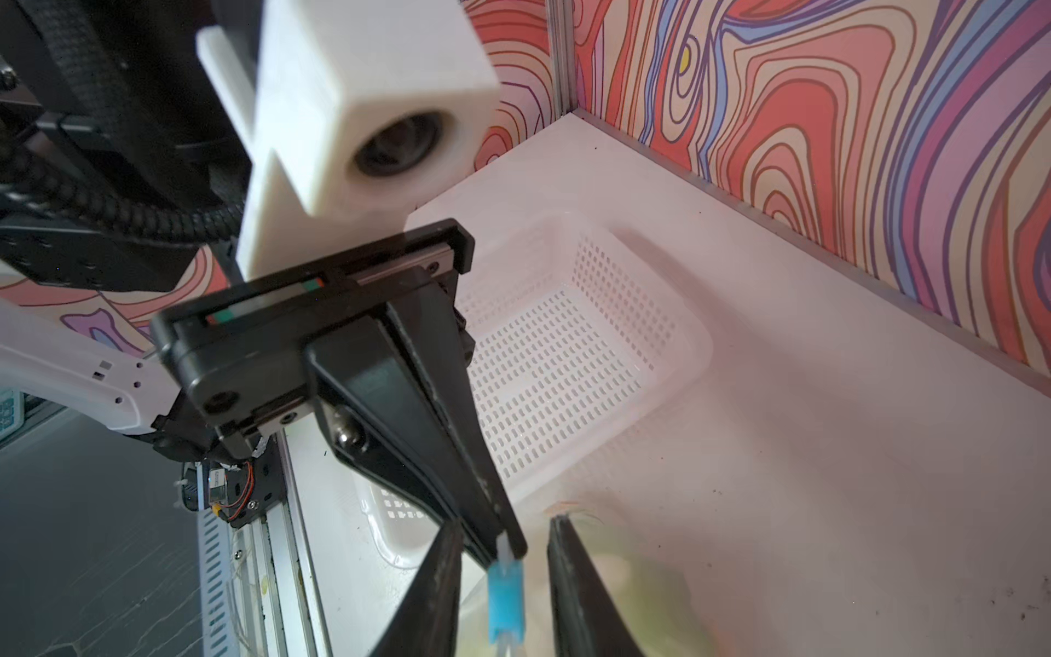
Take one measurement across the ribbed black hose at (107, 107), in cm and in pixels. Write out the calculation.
Real size ≈ 1.4 cm
Edge pixels: (93, 118), (133, 91)
Apparent size = √((133 - 93)² + (118 - 91)²) = 48 px
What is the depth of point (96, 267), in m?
0.15
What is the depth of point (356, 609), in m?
0.39
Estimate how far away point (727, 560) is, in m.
0.34
